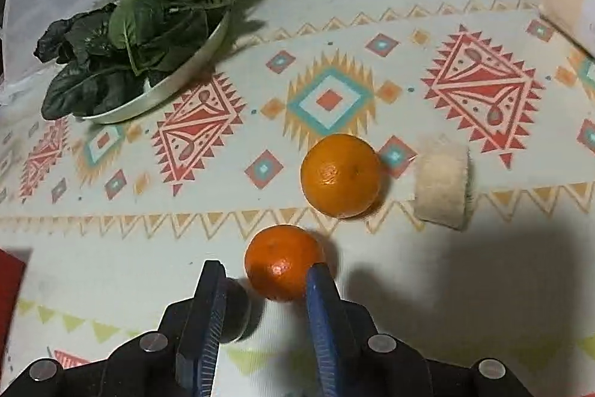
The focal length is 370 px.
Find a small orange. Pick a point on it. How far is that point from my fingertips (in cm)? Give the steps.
Where the fingertips would meet: at (265, 278), depth ≈ 12.9 cm
Small orange: at (279, 256), depth ≈ 14.1 cm
Ahead = object depth − fingertip depth = 14.1 − 12.9 = 1.2 cm
Right of the fingertips ≈ 0.6 cm
Down from the fingertips ≈ -0.6 cm
Straight-line distance = √(ahead² + right² + down²) = √(1.2² + 0.6² + (-0.6)²) = 1.5 cm
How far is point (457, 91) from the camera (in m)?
0.180
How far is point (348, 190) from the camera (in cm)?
14.6
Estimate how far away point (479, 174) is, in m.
0.151
